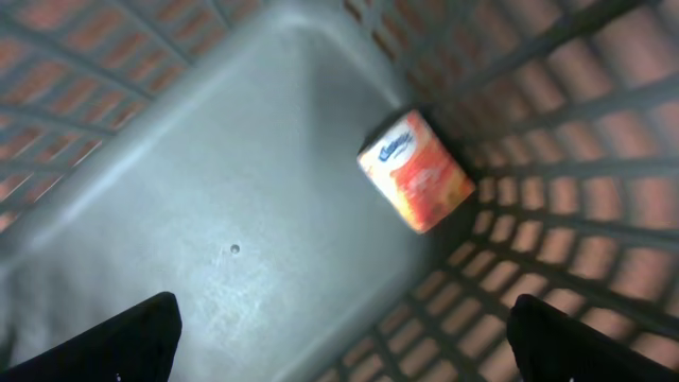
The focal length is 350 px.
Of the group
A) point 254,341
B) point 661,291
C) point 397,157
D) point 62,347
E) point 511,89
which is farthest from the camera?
point 254,341

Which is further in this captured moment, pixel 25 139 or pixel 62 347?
pixel 25 139

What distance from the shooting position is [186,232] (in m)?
0.258

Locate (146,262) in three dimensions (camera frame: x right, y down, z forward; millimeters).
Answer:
(-146, 53, 256)

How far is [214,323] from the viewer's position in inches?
10.43

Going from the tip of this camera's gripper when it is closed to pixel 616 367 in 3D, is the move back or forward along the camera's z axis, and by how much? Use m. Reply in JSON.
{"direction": "back", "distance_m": 0.035}

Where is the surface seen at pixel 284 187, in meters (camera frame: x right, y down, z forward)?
(-0.043, -0.003, 0.264)

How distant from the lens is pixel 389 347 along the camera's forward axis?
0.239 m

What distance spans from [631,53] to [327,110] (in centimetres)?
18.2

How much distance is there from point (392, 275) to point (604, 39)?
202mm

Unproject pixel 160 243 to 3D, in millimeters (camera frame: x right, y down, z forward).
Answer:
(-136, 39, 257)

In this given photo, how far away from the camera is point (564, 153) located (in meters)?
0.178

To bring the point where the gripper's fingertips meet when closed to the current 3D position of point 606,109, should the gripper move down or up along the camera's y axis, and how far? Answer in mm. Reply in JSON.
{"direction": "up", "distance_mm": 68}

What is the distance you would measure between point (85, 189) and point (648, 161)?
0.330 m

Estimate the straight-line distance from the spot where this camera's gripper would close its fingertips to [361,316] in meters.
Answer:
0.191

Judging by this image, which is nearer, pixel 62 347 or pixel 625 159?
pixel 62 347

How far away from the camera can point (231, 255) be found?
263mm

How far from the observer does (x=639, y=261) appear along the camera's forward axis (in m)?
0.156

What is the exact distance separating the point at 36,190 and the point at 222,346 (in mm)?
167

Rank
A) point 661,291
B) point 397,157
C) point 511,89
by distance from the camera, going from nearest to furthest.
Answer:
point 661,291 < point 511,89 < point 397,157

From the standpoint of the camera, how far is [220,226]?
0.261m

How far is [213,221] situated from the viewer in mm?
260

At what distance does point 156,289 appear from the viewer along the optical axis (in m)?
0.259

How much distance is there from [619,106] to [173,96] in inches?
10.22

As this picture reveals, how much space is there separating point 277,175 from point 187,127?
0.074 meters

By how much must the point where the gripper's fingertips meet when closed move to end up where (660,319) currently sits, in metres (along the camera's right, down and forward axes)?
(0.134, 0.020, 0.047)

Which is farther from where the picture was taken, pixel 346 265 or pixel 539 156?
pixel 346 265
